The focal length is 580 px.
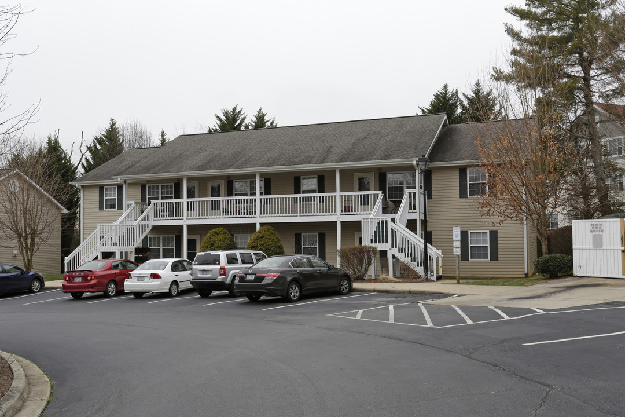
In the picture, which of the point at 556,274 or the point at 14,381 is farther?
the point at 556,274

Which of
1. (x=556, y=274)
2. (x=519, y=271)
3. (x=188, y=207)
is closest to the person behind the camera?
(x=556, y=274)

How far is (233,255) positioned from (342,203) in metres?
8.52

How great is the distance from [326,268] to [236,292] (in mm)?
2993

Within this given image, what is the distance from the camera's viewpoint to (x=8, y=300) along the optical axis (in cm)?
2175

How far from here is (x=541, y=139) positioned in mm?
21703

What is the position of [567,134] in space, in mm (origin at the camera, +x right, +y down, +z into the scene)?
(10943, -3192, 24828)

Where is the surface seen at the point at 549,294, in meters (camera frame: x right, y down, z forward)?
(6.63, 2.40, 16.17)

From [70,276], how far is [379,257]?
12.4 metres

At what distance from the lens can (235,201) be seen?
28.6 meters

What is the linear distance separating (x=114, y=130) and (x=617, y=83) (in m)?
46.9

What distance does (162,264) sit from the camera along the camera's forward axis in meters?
20.4

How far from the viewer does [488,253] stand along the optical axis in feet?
85.5

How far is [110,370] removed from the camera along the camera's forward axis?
8695 mm

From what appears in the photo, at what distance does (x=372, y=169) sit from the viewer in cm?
2789

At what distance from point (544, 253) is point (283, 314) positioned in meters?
11.8

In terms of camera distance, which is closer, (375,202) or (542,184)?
(542,184)

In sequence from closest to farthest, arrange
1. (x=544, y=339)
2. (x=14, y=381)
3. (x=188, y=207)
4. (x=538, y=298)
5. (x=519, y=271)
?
(x=14, y=381), (x=544, y=339), (x=538, y=298), (x=519, y=271), (x=188, y=207)

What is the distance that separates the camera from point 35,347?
11.0 metres

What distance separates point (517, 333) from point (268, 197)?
712 inches

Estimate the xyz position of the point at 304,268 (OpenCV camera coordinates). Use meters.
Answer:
(-0.26, 1.83, 17.72)

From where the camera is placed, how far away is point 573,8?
28891 millimetres
